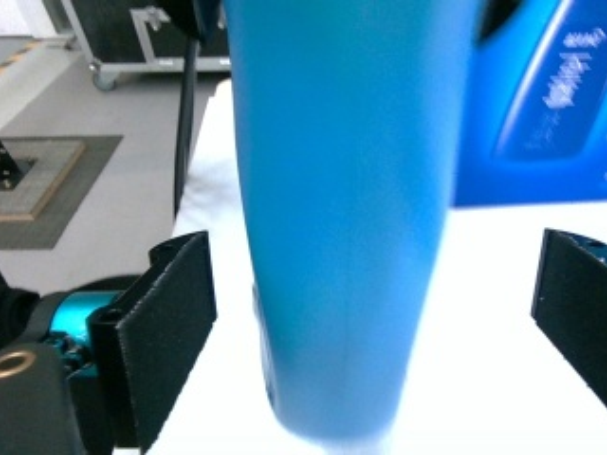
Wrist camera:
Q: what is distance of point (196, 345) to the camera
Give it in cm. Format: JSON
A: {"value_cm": 9.1}
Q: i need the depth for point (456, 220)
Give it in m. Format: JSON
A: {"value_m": 0.311}
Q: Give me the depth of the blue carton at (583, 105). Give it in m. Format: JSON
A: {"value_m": 0.255}
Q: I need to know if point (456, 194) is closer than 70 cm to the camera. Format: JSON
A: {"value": true}
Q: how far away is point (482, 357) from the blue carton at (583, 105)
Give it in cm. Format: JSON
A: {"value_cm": 17.5}
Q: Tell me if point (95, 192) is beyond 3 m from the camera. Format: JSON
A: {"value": false}
